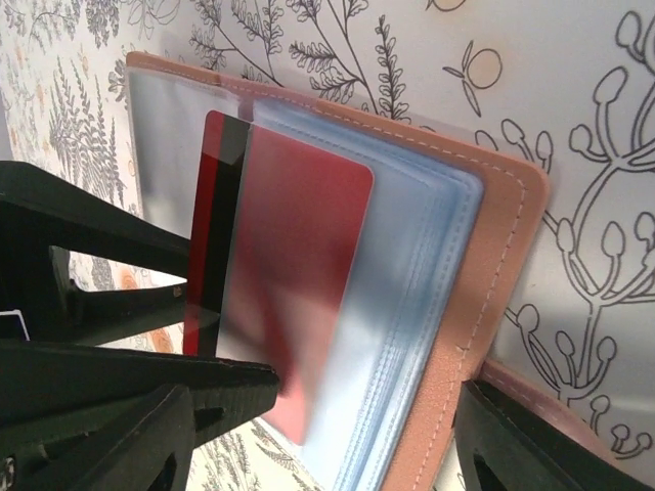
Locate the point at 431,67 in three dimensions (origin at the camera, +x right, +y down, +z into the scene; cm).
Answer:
(2.1, -3.6, 8.8)

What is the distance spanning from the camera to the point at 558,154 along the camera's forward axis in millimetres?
75

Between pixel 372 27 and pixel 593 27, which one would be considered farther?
pixel 372 27

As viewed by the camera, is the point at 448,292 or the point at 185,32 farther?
the point at 185,32

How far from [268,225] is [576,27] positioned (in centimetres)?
7.9

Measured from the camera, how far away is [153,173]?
179 millimetres

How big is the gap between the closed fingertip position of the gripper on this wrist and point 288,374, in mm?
37

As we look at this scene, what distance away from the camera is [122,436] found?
2.67 inches

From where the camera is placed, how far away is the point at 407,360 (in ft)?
0.33

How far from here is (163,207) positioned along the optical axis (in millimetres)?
178

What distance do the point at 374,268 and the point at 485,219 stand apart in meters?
0.03

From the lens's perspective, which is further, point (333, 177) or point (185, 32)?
point (185, 32)

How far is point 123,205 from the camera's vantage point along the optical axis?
0.24 m

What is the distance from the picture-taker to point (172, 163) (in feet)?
0.54

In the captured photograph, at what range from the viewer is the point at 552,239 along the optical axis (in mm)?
78

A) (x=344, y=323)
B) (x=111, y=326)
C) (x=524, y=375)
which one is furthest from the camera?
(x=111, y=326)

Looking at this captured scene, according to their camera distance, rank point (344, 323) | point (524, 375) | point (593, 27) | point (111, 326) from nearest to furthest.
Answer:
point (593, 27), point (524, 375), point (344, 323), point (111, 326)

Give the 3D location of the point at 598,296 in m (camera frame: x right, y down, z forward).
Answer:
(0.046, 0.009, 0.075)

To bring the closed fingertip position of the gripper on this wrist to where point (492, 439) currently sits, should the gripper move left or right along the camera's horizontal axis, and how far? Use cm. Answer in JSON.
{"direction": "right", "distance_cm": 2.8}

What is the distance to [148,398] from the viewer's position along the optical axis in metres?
0.08

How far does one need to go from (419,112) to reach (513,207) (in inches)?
1.13

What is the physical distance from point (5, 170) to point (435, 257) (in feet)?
0.39

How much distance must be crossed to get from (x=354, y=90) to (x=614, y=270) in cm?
6.6

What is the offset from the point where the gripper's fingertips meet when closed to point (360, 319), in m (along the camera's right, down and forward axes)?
(0.008, -0.017, 0.010)

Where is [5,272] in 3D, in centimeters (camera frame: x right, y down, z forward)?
(-9.4, 0.8, 12.5)

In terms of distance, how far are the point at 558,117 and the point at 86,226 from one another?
11.8 cm

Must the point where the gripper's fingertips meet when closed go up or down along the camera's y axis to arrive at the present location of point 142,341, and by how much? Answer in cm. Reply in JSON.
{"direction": "down", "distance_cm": 2.4}
